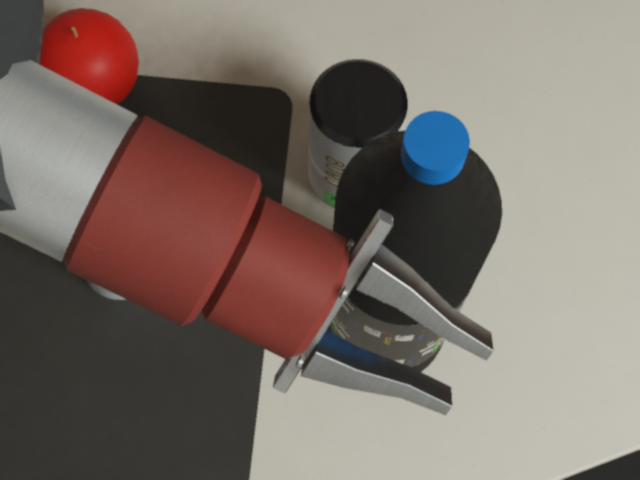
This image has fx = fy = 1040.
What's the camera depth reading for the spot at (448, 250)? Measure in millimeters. 520
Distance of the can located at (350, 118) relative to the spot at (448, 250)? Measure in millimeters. 193
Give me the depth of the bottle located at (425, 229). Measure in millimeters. 508
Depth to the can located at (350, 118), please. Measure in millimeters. 688
